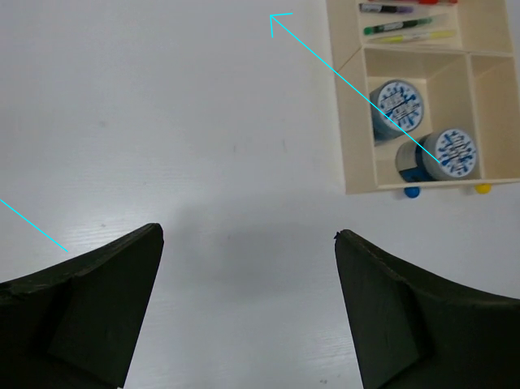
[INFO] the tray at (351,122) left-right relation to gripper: right
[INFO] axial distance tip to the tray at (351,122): 0.242 m
